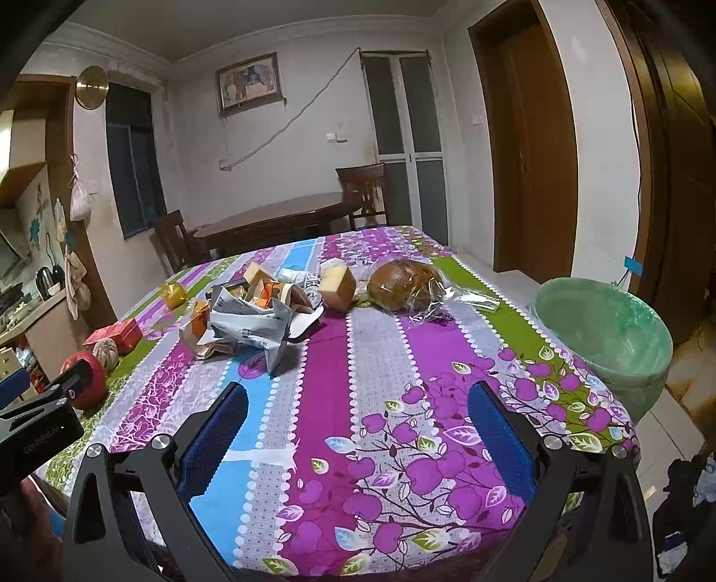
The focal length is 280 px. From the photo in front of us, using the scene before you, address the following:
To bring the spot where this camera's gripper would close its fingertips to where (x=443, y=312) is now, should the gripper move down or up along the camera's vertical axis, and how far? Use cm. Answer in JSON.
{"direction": "up", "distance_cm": 2.8}

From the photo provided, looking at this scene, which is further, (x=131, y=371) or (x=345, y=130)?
(x=345, y=130)

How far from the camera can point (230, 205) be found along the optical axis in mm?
2308

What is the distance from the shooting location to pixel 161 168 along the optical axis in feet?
6.396

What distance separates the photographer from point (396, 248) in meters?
0.596

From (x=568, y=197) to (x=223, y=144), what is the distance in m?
2.841

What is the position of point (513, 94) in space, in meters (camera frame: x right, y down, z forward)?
(1.212, -1.635, 1.392)

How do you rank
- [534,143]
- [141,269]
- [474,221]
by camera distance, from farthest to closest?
[474,221] > [141,269] > [534,143]

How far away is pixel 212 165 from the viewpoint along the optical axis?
2.118 metres

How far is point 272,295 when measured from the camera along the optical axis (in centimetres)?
36.6

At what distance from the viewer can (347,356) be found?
0.923 feet

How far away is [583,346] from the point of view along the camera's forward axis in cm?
36.8

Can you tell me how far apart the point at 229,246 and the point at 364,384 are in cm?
139.9

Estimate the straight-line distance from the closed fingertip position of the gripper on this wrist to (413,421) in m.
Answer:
0.095

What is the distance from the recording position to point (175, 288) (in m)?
0.490

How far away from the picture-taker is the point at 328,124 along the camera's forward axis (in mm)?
2083

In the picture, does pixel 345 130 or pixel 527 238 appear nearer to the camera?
pixel 527 238

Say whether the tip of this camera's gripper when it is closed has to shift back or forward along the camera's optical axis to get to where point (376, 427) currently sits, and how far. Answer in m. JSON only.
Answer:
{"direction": "forward", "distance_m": 0.067}

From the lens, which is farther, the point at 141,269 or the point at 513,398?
the point at 141,269

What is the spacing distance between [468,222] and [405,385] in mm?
2652

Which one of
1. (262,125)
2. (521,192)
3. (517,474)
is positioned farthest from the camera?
(262,125)

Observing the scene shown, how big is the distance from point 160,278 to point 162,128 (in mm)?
1559

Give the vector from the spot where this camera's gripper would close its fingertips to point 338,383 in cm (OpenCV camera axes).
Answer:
(-1.8, 3.5, 11.7)

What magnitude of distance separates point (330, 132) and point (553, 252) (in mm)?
2093

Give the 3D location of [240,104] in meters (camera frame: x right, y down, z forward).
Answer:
(-1.062, -1.849, 1.877)

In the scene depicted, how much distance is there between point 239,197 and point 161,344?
2351 mm

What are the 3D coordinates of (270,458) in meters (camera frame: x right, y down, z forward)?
(-0.064, 0.115, 0.177)
